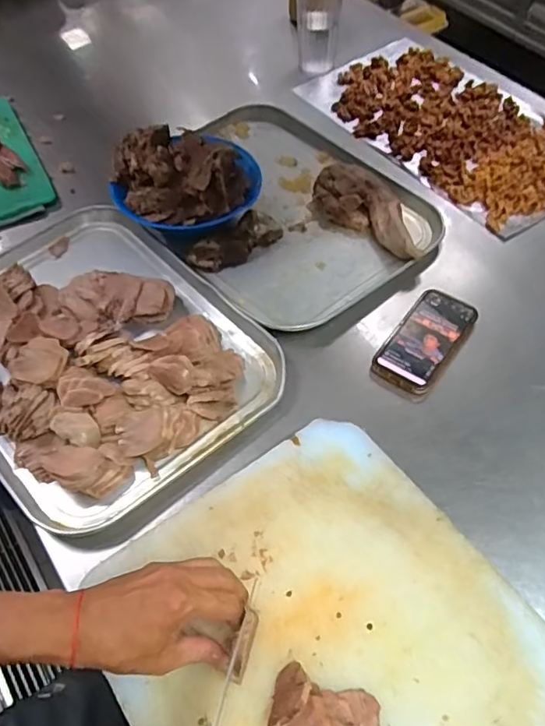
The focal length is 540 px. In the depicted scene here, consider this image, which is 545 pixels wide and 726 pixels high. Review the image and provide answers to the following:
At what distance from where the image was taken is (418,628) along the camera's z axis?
1.548ft

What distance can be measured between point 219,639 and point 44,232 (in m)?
0.681

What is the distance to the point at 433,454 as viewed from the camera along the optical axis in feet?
2.097

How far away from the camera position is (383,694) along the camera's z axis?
1.448 feet

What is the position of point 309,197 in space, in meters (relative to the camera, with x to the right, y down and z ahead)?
(0.060, -0.267, 0.919)

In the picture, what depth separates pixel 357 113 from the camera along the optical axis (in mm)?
1062

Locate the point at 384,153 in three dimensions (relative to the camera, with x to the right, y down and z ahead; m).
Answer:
(0.196, -0.365, 0.999)

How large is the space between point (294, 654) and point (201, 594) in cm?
12.3

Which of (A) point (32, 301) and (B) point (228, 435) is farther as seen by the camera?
(A) point (32, 301)

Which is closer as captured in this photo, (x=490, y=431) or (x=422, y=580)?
(x=422, y=580)

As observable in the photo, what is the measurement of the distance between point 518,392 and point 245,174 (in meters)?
0.503

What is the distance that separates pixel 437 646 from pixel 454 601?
4.4 cm

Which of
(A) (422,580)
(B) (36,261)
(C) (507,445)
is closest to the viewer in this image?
(A) (422,580)

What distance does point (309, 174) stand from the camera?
0.938 m

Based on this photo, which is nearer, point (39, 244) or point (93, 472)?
point (93, 472)

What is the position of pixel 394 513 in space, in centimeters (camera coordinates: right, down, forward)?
(12.2, 15.3, 53.6)

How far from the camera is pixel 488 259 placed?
2.745ft

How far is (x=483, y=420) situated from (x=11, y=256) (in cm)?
69.8

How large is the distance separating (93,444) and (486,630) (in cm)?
45.6

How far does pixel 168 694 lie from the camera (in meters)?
0.436

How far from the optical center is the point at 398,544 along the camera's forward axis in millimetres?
518

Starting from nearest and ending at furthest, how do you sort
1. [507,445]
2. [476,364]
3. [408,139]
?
[507,445] → [476,364] → [408,139]

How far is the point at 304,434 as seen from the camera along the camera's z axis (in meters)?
0.588
